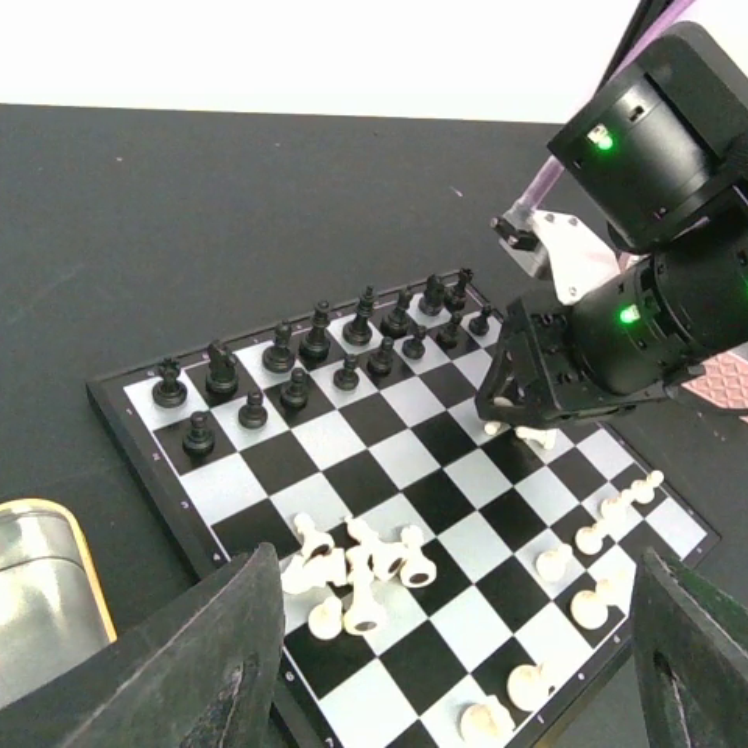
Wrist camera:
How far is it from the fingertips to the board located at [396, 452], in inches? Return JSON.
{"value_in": 10.3}
